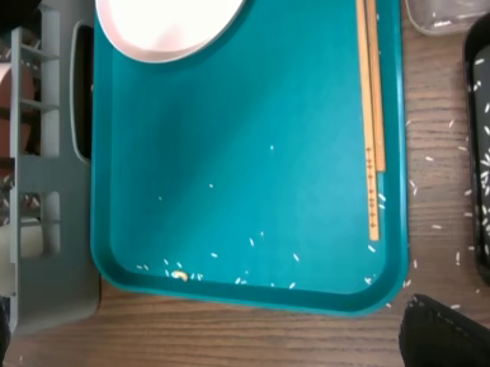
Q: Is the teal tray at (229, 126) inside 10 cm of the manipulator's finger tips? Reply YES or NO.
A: NO
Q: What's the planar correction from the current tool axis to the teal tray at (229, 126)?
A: right: 2.3 cm, down: 5.7 cm
